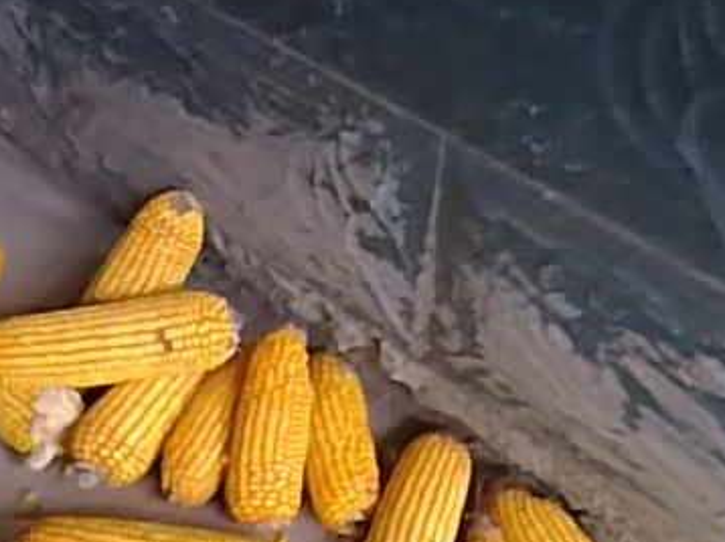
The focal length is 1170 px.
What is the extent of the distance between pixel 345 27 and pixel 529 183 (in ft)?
0.472

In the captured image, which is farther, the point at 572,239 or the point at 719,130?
the point at 572,239

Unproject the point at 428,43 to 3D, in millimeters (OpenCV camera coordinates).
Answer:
(37, -127, 657)

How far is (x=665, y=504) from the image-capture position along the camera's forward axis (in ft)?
2.395

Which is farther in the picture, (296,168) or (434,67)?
(296,168)

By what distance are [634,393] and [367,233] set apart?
8.10 inches

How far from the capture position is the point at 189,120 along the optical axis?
2.755 feet

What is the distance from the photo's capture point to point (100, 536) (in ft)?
2.544

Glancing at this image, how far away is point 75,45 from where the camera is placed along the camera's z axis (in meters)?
0.890

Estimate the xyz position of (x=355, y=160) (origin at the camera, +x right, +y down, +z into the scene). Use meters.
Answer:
(-0.005, -0.070, 0.743)

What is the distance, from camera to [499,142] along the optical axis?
0.656 metres

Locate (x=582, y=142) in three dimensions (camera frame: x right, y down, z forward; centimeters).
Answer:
(11.5, -6.7, 61.8)

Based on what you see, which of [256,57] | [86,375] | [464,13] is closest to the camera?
[464,13]

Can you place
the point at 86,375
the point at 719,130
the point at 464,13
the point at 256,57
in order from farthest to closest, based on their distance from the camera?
1. the point at 86,375
2. the point at 256,57
3. the point at 464,13
4. the point at 719,130

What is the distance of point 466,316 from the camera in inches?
29.83

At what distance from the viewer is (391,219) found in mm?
756

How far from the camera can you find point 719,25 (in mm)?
532

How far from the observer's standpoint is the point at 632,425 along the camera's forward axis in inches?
27.66

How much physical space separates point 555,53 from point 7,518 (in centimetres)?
52.0

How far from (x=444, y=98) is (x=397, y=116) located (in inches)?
1.71

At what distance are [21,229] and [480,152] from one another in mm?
582

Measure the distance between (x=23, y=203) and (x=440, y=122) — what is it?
0.549 m

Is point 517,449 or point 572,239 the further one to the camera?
point 517,449
